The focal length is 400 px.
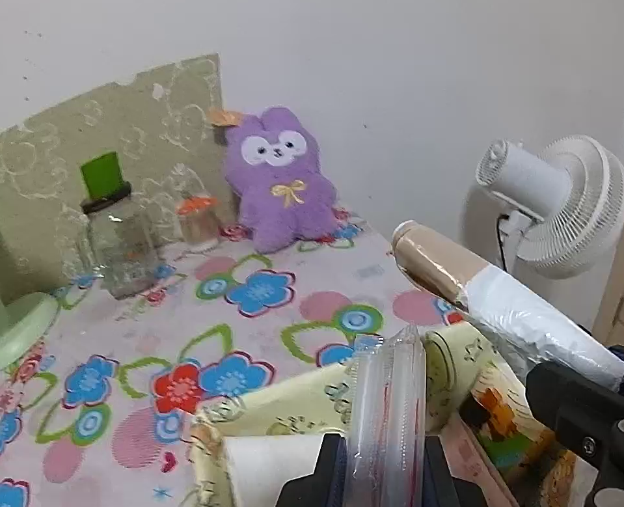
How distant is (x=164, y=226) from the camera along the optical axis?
24.80 inches

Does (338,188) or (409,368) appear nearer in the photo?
(409,368)

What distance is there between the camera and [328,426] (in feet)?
0.662

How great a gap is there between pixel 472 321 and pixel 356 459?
0.057 metres

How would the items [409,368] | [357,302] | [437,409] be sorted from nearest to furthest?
1. [409,368]
2. [437,409]
3. [357,302]

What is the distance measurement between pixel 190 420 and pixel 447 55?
70.0 cm

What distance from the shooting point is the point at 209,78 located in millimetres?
562

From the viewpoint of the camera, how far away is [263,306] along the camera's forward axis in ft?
1.421

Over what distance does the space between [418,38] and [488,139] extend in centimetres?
26.3

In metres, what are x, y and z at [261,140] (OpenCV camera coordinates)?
(-0.075, -0.161, 0.554)

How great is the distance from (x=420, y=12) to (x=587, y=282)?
955 millimetres

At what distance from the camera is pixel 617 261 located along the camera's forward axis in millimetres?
977

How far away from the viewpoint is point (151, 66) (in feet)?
1.718

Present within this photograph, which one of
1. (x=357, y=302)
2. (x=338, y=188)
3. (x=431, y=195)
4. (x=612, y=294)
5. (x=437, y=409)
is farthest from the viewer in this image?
(x=612, y=294)

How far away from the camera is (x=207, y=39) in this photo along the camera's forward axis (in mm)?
534

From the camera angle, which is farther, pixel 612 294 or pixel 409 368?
pixel 612 294

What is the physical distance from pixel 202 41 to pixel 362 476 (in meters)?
0.613

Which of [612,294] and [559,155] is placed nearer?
[559,155]

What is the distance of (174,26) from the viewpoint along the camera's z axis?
1.666ft

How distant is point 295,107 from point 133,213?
30.0cm

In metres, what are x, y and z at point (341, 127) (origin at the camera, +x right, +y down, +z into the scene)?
(0.044, -0.215, 0.659)

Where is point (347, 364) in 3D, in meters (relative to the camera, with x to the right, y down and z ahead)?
(0.018, 0.056, 0.197)

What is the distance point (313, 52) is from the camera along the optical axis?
1.938 feet
